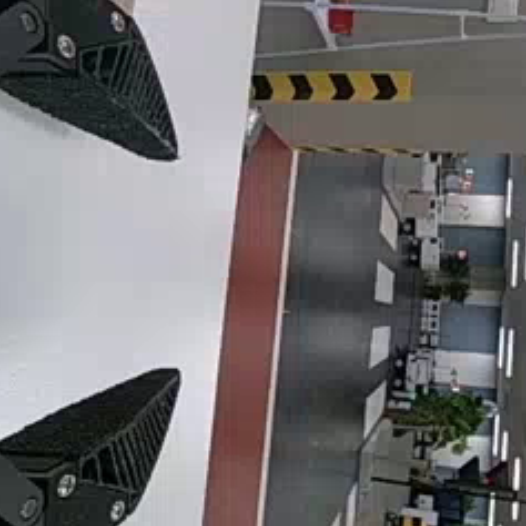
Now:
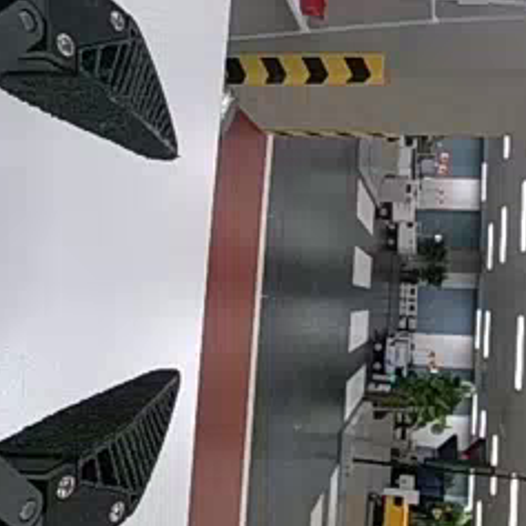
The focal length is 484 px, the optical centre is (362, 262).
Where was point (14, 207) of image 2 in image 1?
[19, 236]
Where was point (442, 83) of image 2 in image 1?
[470, 100]
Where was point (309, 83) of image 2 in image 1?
[335, 99]
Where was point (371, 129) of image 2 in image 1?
[396, 146]
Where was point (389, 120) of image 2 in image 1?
[415, 137]
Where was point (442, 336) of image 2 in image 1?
[465, 353]
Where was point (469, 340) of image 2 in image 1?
[492, 359]
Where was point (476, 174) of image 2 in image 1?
[501, 190]
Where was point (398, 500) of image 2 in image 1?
[416, 521]
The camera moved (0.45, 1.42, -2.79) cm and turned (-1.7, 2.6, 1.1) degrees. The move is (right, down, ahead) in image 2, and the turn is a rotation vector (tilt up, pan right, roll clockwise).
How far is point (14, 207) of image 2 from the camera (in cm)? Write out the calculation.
In image 1: (19, 236)
Lens distortion: small
Without the rotation = (19, 236) rotated by (1.7, -2.6, -1.1) degrees = (-16, 227)
Parallax in x = -16 − 14 = -30 px
Pixels from centre = -16 − 362 = -378 px
Depth = (focal length × move right − pixels from centre × move ahead) ÷ parallax = (484 × 0.45 − (-378) × (-2.79)) ÷ (-30) = (217.8 − 1054.62) ÷ (-30) = -836.82 ÷ (-30) = 27.9 cm
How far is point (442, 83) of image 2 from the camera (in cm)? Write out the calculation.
In image 1: (470, 100)
Lens distortion: small
Without the rotation = (470, 100) rotated by (1.7, -2.6, -1.1) degrees = (445, 84)
Parallax in x = 445 − 442 = 3 px, too small to triangulate
Depth ≈ 211.3 cm
